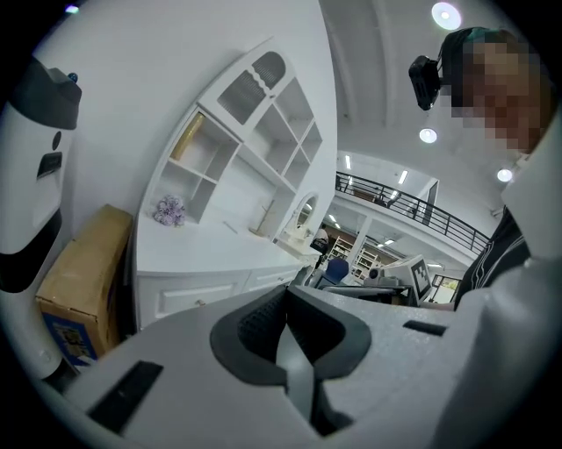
<question>What's the camera's distance to the spot at pixel (387, 163)?
[A] 4.220 metres
[B] 6.176 metres</question>
<answer>A</answer>
<question>Looking at this photo, what's the depth of the desk near (201, 263)?
[A] 0.370 metres
[B] 0.796 metres
[C] 1.713 metres</question>
<answer>A</answer>
<question>Which is the more faraway one, the spot at pixel (298, 150) or the spot at pixel (248, 338)?
[A] the spot at pixel (248, 338)
[B] the spot at pixel (298, 150)</question>
<answer>B</answer>
<question>Guess how far the spot at pixel (262, 231) is from the lens.
[A] 1.253 metres
[B] 2.382 metres</question>
<answer>A</answer>
<question>whats closer to the camera the spot at pixel (314, 205) or the spot at pixel (223, 257)
[A] the spot at pixel (223, 257)
[B] the spot at pixel (314, 205)</question>
<answer>A</answer>
<question>Is the spot at pixel (402, 242) less than 2 metres out from the lens?
[A] Yes
[B] No</question>
<answer>B</answer>
<question>The desk near (201, 263) from the spot at pixel (387, 163), distance?
[A] 6.396 metres
[B] 4.215 metres
[C] 9.706 metres</question>
<answer>A</answer>
